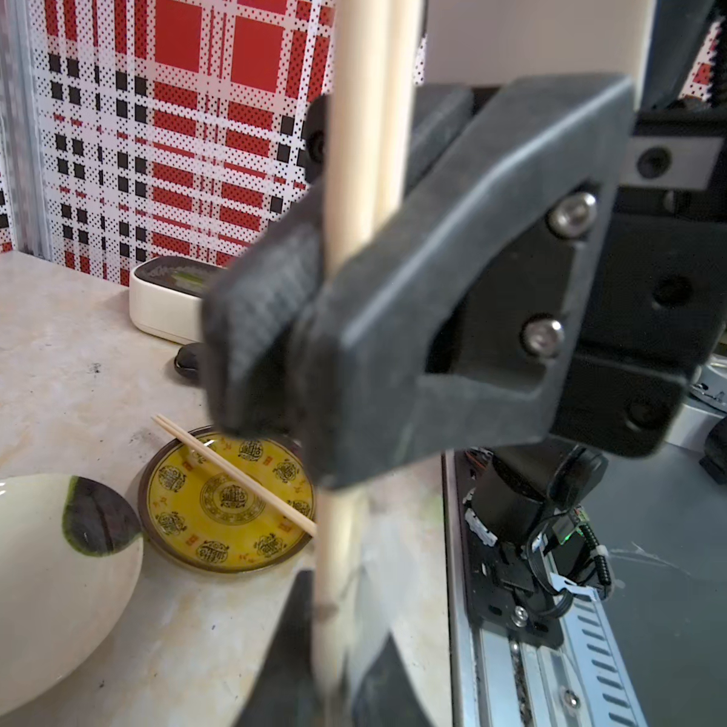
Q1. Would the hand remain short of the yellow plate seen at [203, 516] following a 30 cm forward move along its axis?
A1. Nope

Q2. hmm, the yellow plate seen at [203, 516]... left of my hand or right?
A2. left

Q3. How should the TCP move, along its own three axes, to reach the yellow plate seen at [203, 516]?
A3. 9.9 cm left, then 16.3 cm down, then 17.5 cm forward

